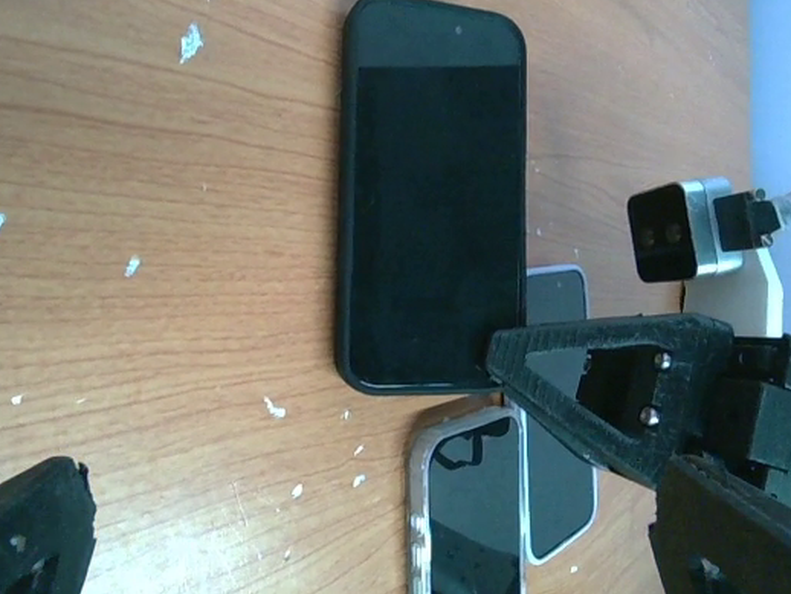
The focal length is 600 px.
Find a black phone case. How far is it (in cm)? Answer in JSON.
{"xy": [432, 188], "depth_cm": 23.5}
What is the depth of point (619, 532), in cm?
40.1
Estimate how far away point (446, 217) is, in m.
0.236
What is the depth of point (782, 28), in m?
0.676
